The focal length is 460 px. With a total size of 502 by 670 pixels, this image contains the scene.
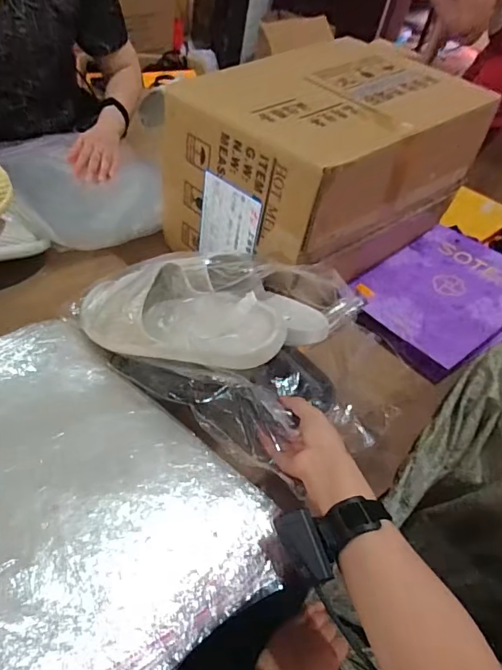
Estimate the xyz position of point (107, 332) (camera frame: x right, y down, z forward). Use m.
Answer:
(-0.180, 0.000, 0.559)

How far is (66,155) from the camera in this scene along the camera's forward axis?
3.144 feet

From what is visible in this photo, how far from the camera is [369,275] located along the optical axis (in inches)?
31.24

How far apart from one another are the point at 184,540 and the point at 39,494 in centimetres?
15.1

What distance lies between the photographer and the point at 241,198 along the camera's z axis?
0.666 m

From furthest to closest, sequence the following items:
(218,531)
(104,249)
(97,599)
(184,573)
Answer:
(104,249)
(218,531)
(184,573)
(97,599)

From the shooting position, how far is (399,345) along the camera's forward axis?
727mm

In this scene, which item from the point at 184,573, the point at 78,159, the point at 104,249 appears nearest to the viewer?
the point at 184,573

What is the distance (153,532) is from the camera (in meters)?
0.409

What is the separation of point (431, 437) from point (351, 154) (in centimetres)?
35.1

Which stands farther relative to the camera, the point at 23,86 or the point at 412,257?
the point at 23,86

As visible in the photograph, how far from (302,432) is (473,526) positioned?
28.1 centimetres

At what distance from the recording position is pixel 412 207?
777 mm

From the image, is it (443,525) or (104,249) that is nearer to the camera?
(443,525)

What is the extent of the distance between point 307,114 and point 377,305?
0.275 meters

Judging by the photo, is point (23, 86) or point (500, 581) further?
point (23, 86)

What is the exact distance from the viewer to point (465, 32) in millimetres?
1489

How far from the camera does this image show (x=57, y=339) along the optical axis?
571 mm

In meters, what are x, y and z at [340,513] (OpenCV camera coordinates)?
(0.082, 0.169, 0.418)

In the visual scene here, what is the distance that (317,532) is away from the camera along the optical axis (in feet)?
1.361

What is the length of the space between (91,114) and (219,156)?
633 mm

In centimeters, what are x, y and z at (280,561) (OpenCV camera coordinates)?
(3.0, 22.8, 42.9)

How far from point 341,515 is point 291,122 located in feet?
1.561
